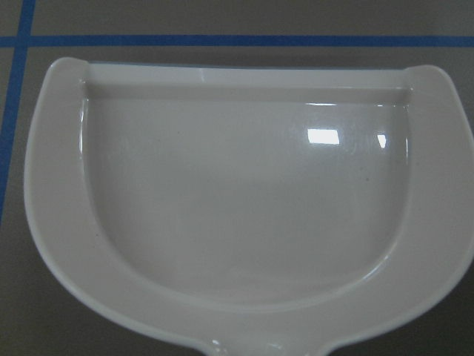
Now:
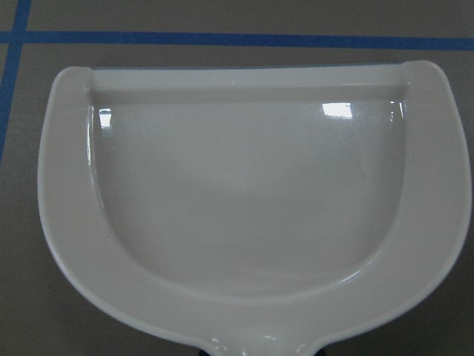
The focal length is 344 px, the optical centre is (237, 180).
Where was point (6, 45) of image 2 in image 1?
[12, 49]
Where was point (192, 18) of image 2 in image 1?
[186, 21]
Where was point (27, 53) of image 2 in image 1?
[32, 56]
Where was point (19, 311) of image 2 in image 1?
[33, 295]
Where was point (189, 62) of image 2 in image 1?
[186, 61]
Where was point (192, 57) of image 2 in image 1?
[188, 57]
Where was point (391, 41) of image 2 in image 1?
[367, 39]
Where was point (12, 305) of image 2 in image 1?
[27, 289]
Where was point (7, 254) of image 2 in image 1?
[19, 242]
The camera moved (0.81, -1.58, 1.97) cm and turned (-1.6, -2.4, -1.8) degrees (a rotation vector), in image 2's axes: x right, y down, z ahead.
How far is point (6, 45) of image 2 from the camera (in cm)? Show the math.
In image 1: (12, 49)
Lens distortion: small
Corrected for the turn = (12, 49) rotated by (1.6, 2.4, 1.8) degrees = (34, 35)
Parallax in x = 34 - 6 = 28 px
Pixels from centre = 34 - 237 = -203 px
Depth = (focal length * move right - pixels from centre * move ahead) / parallax = (344 * 0.81 - (-203) * 1.97) / 28 = (278.64 - (-399.91)) / 28 = 678.55 / 28 = 24.2 cm
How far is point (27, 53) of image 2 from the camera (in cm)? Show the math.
In image 1: (32, 56)
Lens distortion: small
Corrected for the turn = (32, 56) rotated by (1.6, 2.4, 1.8) degrees = (53, 42)
Parallax in x = 53 - 27 = 26 px
Pixels from centre = 53 - 237 = -184 px
Depth = (focal length * move right - pixels from centre * move ahead) / parallax = (344 * 0.81 - (-184) * 1.97) / 26 = (278.64 - (-362.48)) / 26 = 641.12 / 26 = 24.7 cm
